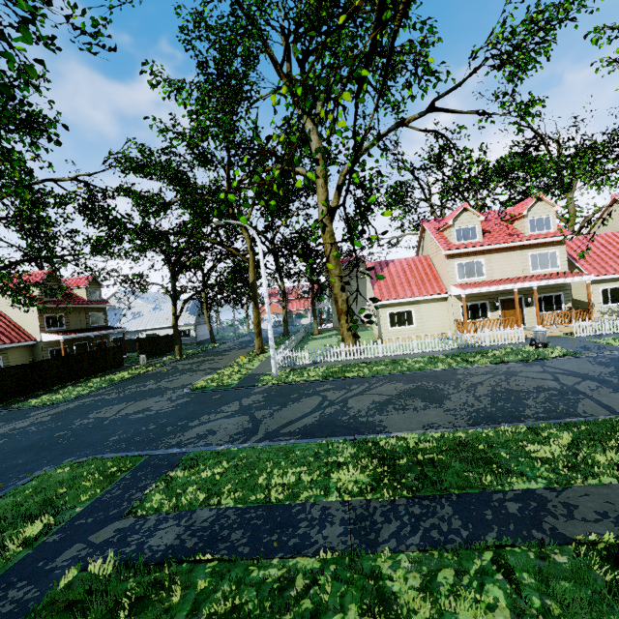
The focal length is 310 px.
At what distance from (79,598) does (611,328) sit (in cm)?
2535

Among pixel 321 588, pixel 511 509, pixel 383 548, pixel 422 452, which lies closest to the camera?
pixel 321 588

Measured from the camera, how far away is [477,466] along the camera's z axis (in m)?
6.41

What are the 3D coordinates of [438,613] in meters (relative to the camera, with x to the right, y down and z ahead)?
(1.44, 3.39, 3.45)

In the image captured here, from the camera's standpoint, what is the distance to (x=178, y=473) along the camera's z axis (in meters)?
7.49

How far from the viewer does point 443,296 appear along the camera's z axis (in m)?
22.7

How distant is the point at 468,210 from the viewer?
22.0 m

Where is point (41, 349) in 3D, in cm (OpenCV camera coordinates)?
(-2295, 343, 2647)

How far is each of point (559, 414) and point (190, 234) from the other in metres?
26.2

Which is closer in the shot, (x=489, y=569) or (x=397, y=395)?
(x=489, y=569)

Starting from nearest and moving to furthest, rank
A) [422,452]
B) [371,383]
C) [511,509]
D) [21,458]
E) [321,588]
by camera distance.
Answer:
1. [321,588]
2. [511,509]
3. [422,452]
4. [21,458]
5. [371,383]

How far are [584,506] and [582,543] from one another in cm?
92

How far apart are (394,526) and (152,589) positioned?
356 cm

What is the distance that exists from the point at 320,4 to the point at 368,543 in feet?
78.3

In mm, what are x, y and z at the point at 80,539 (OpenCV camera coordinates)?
(-4157, 4175, 5625)

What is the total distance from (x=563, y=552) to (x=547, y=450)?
2.95 meters

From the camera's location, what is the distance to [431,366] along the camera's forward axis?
614 inches

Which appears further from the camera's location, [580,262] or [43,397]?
[580,262]

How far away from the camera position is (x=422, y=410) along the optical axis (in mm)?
10039

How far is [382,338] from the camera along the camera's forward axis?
23844mm

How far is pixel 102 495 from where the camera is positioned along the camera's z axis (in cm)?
705

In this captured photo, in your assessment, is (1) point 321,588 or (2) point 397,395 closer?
(1) point 321,588

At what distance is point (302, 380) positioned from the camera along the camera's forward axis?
15930 millimetres
